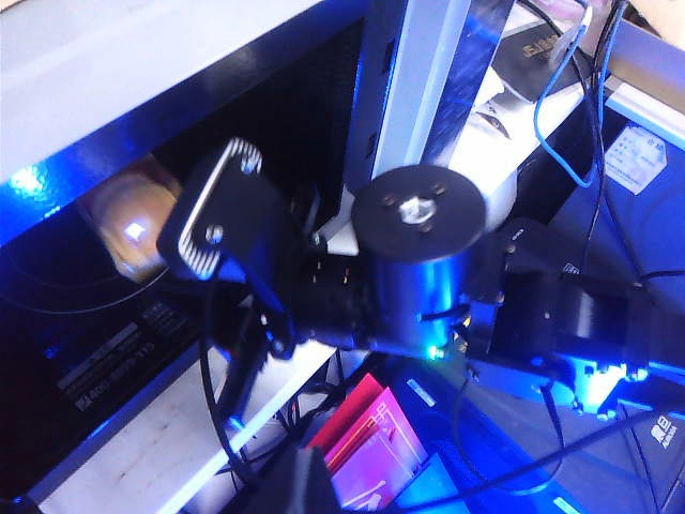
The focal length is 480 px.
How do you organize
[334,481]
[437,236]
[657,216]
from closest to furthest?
1. [437,236]
2. [334,481]
3. [657,216]

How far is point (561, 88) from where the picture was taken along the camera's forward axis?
1.949 feet

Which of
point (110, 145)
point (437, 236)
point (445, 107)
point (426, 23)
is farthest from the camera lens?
point (445, 107)

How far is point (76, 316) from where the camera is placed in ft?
1.155

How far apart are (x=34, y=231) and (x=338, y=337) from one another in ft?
0.870

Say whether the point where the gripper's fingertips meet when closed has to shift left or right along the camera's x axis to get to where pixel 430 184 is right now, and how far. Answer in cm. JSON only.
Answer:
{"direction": "right", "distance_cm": 4.6}

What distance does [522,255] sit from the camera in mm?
773

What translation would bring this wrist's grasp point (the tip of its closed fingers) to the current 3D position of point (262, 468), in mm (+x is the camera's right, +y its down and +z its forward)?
(-124, 279, 639)

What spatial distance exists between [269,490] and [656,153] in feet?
2.329

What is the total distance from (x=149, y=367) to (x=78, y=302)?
0.247ft

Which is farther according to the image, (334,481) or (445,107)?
(334,481)

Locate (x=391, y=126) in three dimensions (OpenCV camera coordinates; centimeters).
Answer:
(3.0, -10.0, 37.0)

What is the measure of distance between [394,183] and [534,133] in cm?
42.2

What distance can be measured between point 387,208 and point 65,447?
0.259 m

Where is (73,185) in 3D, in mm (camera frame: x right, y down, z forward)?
(-102, -26, 179)

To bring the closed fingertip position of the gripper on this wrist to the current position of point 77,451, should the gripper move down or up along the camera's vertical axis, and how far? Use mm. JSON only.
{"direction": "down", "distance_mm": 86}

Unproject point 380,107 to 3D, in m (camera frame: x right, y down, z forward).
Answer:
(0.021, -0.111, 0.357)

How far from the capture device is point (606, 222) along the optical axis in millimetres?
748

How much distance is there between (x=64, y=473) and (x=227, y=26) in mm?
301

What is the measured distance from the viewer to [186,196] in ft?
0.776

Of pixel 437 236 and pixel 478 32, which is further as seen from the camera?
pixel 478 32

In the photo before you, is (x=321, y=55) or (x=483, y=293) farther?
(x=321, y=55)

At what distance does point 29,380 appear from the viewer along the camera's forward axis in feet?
1.074

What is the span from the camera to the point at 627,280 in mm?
781

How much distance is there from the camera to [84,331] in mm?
347

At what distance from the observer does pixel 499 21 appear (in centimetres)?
33.5

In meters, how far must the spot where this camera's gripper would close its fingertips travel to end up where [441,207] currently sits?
0.147
